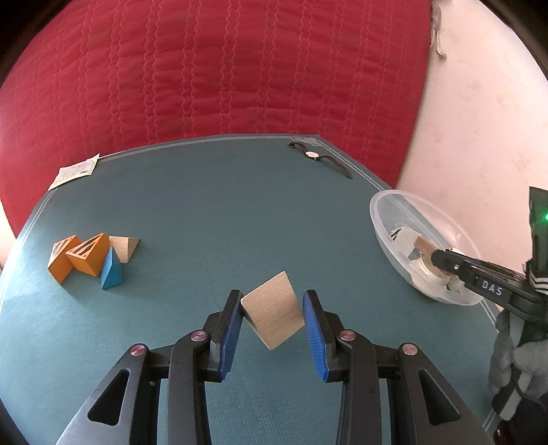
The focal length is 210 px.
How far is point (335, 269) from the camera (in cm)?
22.0
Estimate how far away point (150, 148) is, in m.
0.41
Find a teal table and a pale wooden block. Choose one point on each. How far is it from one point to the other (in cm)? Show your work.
Teal table: at (192, 212), depth: about 26.2 cm
Pale wooden block: at (273, 316), depth: about 11.0 cm
Difference across the image: about 13.3 cm
Depth difference = 26.2 - 11.0 = 15.2 cm
Total distance = sqrt(difference across the image^2 + depth difference^2) = sqrt(13.3^2 + 15.2^2) = 20.2 cm
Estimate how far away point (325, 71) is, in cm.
45.6
